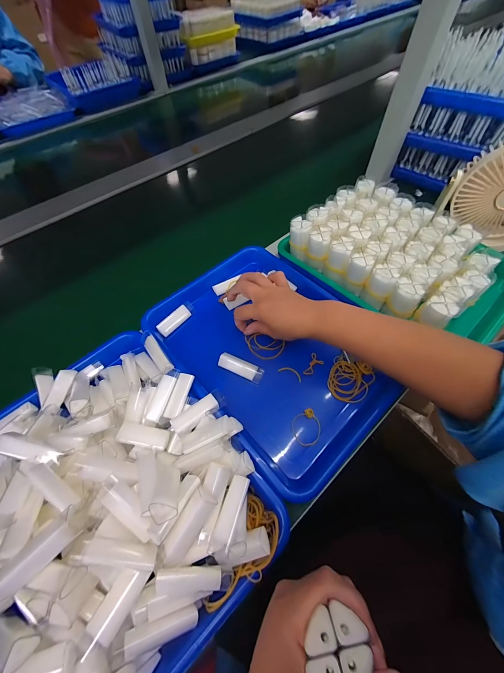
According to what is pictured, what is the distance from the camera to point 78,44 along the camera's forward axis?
1.341 metres

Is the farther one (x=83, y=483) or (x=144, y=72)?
(x=144, y=72)

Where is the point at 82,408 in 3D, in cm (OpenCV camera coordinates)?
(-19.7, 8.3, 29.9)

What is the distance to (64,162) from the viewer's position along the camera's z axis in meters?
1.243

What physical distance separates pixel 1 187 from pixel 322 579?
5.253 ft

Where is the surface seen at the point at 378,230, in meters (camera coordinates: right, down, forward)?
(0.191, -0.160, 0.388)

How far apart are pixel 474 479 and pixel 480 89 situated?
630mm

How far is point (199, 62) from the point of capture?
1015 mm

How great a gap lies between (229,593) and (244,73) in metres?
1.688

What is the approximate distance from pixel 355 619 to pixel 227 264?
1.407 ft

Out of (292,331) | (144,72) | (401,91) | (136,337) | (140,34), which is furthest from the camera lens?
(144,72)

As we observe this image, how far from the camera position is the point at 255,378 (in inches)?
14.16

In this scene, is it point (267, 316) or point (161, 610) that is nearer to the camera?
point (161, 610)

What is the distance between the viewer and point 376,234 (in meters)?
0.387

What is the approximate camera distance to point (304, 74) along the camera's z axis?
53.36 inches

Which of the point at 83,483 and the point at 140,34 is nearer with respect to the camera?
the point at 83,483

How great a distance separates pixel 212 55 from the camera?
3.353 feet

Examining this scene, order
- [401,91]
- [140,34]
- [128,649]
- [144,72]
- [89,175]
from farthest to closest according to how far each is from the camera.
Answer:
1. [89,175]
2. [144,72]
3. [140,34]
4. [401,91]
5. [128,649]

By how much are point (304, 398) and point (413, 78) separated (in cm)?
54.8

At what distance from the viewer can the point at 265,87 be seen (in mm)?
1282

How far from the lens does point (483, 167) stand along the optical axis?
1.238 ft

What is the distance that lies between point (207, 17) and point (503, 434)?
1.498 meters

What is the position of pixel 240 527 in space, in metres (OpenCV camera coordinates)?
(-0.011, 0.175, 0.235)
